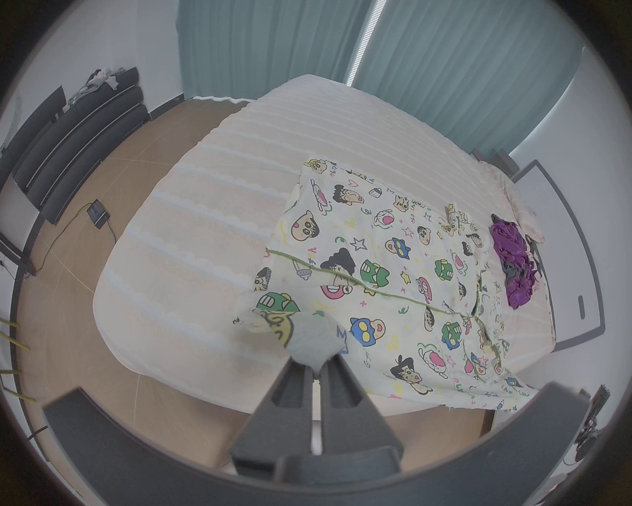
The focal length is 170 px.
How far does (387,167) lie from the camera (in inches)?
15.98

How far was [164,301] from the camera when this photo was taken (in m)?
0.162

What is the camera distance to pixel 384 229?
0.976 ft

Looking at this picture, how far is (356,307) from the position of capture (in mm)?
210

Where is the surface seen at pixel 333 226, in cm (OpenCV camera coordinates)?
(3.0, -4.2, 26.9)

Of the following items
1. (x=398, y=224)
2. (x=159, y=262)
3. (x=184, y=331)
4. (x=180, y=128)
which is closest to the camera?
(x=184, y=331)

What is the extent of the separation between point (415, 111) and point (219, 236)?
5.770ft

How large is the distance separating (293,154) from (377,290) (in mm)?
317

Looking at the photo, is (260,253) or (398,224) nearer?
(260,253)

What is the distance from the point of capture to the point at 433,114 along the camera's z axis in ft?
3.365

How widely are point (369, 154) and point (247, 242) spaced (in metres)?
0.397

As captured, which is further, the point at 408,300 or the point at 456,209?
the point at 456,209

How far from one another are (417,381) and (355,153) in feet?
1.602

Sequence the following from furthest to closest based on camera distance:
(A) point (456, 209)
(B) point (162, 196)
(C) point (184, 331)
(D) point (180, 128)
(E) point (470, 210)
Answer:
(D) point (180, 128) → (E) point (470, 210) → (A) point (456, 209) → (B) point (162, 196) → (C) point (184, 331)

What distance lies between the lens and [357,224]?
11.13 inches

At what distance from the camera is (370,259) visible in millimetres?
256

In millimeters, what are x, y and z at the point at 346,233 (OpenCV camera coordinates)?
(50, -31, 268)

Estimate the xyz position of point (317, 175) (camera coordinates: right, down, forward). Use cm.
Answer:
(0.5, -15.0, 31.2)

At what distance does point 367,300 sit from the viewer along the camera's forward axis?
218 millimetres

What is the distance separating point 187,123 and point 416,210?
1733 millimetres

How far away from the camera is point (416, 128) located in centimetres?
71.7

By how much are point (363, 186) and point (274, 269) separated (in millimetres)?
253

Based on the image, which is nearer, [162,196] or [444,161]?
[162,196]
